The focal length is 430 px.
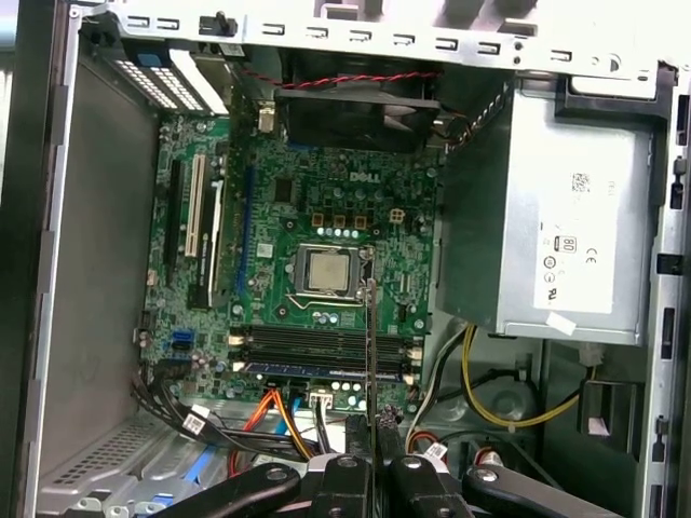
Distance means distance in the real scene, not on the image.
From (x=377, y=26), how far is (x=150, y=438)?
318mm

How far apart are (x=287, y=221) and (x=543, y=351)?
0.830 feet

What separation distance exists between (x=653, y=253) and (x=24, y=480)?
0.35m

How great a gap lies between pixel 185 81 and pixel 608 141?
10.69 inches

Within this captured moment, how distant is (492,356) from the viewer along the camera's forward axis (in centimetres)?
37.9

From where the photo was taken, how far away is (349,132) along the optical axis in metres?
0.28

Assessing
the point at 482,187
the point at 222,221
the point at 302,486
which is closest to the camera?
the point at 302,486

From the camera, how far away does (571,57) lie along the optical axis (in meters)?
0.22

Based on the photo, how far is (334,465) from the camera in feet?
0.35

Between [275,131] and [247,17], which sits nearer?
[247,17]

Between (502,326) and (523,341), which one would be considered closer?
(502,326)

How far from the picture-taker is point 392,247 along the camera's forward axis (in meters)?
0.37

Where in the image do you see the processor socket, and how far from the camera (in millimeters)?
[327, 270], 363 millimeters

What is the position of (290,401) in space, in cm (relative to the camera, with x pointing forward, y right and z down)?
(34.0, -4.2, 10.9)

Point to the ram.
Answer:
[371, 356]

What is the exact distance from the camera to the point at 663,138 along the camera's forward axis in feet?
0.73

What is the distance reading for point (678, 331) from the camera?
0.22 meters

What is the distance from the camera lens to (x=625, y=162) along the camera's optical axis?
0.23 meters

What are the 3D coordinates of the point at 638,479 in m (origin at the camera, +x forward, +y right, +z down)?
(0.223, 0.155, 0.114)
